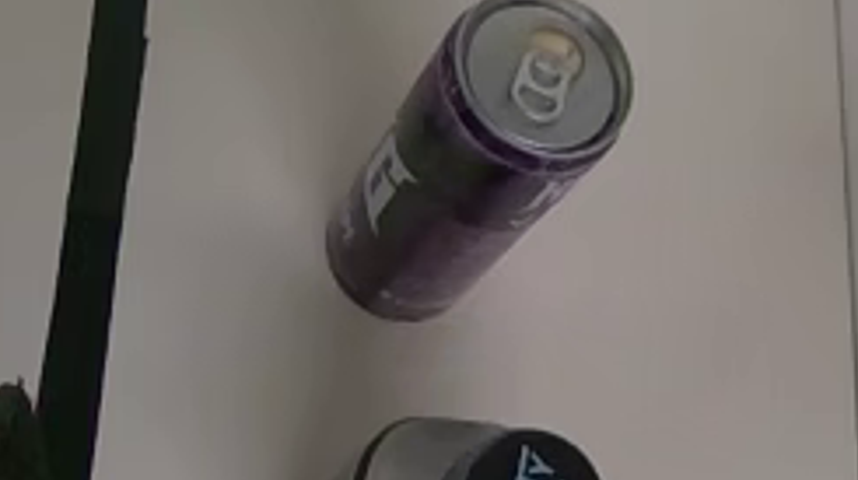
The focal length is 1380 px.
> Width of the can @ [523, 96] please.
about 5.3cm
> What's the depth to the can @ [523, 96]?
about 38.9cm
